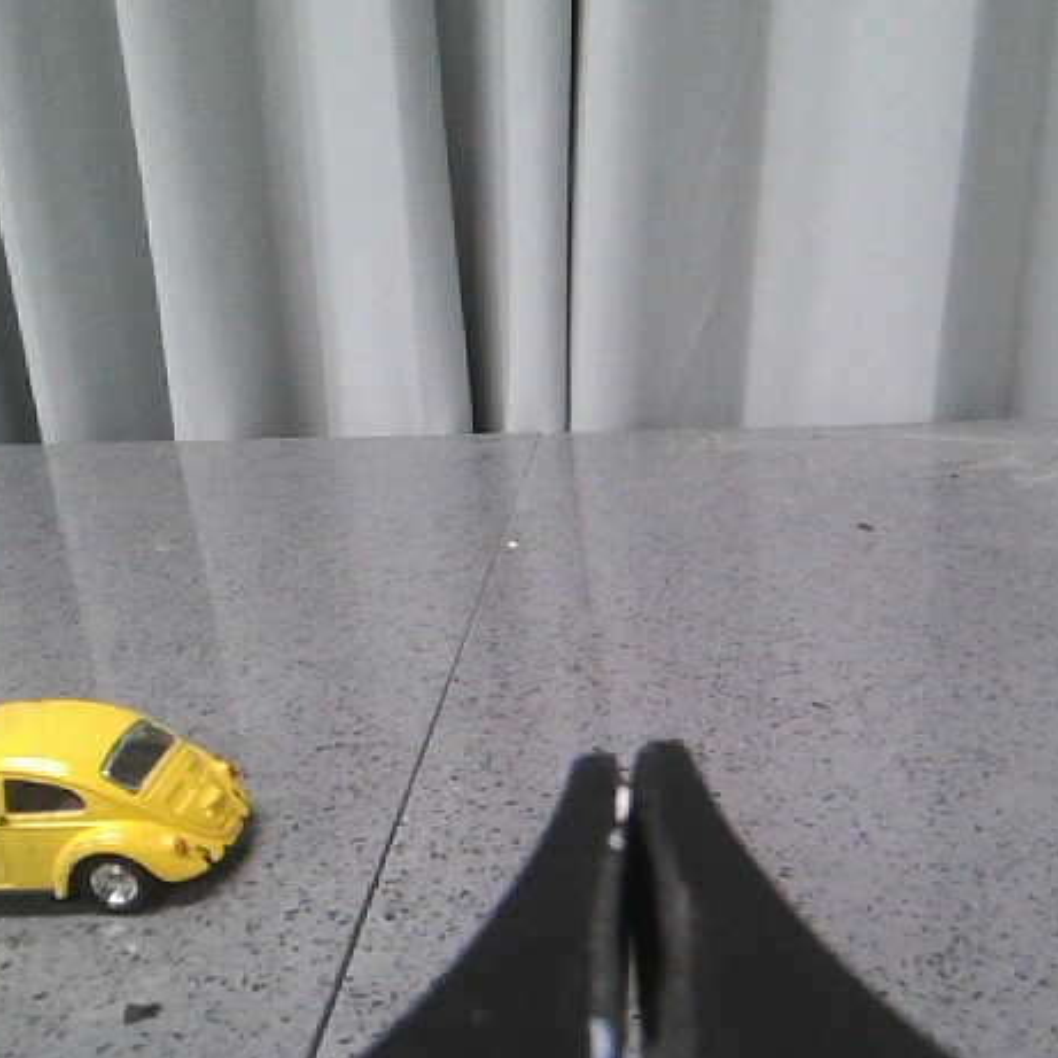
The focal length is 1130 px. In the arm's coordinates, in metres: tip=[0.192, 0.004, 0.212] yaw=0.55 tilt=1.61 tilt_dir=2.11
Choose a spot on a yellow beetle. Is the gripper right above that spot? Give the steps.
Yellow beetle: pixel (65, 797)
Going straight down, the gripper lands: below the picture
Offset right in the picture ~ -0.145 m
Offset up in the picture ~ 0.139 m
Picture right, in the arm's axes = (cos(yaw), sin(yaw)) = (cos(0.55), sin(0.55)) = (0.853, 0.523)
Picture up, in the arm's axes = (-sin(yaw), cos(yaw)) = (-0.523, 0.853)
Move = offset right * picture right + offset up * picture up = -0.145 * (0.853, 0.523) + 0.139 * (-0.523, 0.853) = (-0.196, 0.043) m
Target = tip + move = (0.192, 0.004) + (-0.196, 0.043) = (-0.004, 0.047) m
Length of the move = sqrt((-0.196)**2 + 0.043**2) = 0.201 m
Lined up (within 0.02 m)? 0.201 >= 0.02, so no
